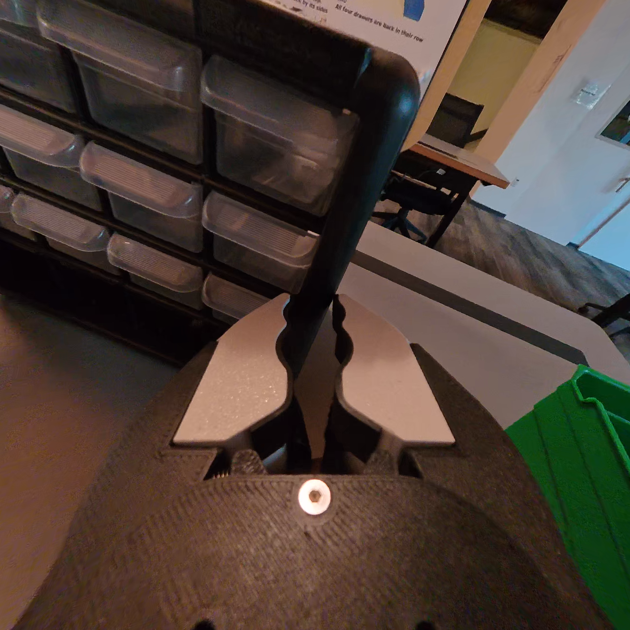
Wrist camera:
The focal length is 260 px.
Q: Need the farther of the green bin at [579, 453] and the spot at [620, 28] from the camera.
1: the spot at [620, 28] 2: the green bin at [579, 453]
A: 1
Q: Depth reading at the spot at [109, 52]?
1: 0.2 ft 2: 0.3 ft 3: 0.5 ft
A: 2
Q: Could you estimate how far the spot at [540, 210] is from the camera?
1: 12.3 ft 2: 6.1 ft
A: 1
Q: Is the distance from the camera to the spot at [567, 112] greater than the distance to the spot at [540, 43]?
1: Yes 2: No
A: 2
Q: Along the viewing direction, how far away is the spot at [36, 374]?
1: 0.6 ft 2: 0.4 ft 3: 0.9 ft
A: 1
Q: Tell me how far into the scene the spot at [604, 591] sits, measured from the camera.
1: 0.9 ft 2: 0.4 ft 3: 0.2 ft 4: 0.1 ft
A: 2
Q: Determine the distance from the spot at [540, 210] to the green bin at [579, 453].
1: 26.6 ft 2: 43.6 ft 3: 16.2 ft
A: 3
Q: Checking: how far is the spot at [567, 112] from the spot at [604, 591]?
1: 15.9 ft 2: 7.8 ft
A: 1
